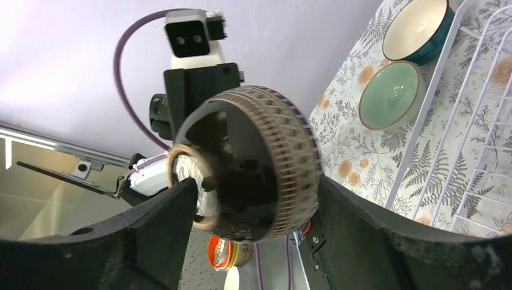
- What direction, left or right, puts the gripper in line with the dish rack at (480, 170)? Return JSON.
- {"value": "right"}
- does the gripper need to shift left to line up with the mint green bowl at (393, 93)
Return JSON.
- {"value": false}
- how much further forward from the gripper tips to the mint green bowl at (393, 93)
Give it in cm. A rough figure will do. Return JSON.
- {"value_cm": 29}
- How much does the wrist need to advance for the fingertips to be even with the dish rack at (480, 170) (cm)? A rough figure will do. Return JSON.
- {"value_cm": 10}
